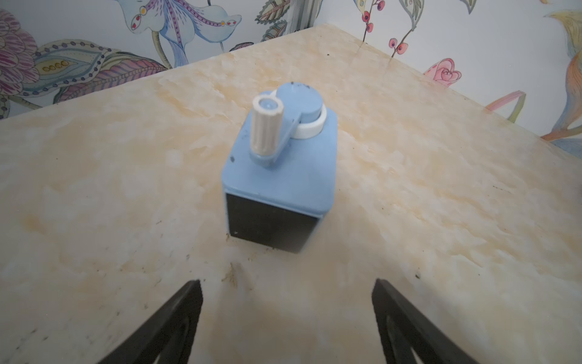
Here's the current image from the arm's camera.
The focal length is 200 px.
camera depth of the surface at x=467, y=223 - 0.19 meters
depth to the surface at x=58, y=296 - 0.11 meters
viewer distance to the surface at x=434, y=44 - 0.33 meters
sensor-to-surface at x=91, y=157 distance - 0.15 meters
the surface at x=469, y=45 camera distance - 0.30 meters
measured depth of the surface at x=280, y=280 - 0.13 meters
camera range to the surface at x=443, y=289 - 0.15 meters
